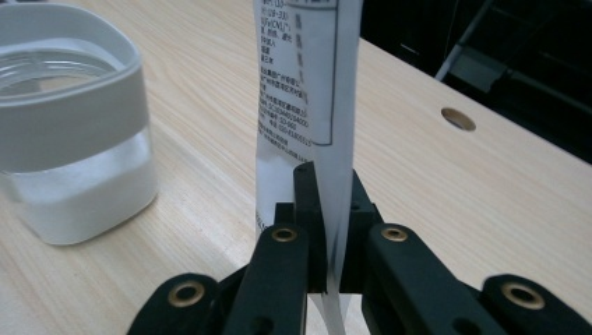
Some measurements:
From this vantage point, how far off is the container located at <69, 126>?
12.2 cm, roughly.
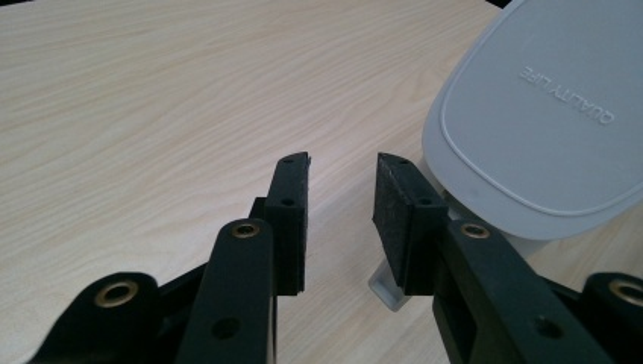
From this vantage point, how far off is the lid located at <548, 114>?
13.5 cm, roughly.
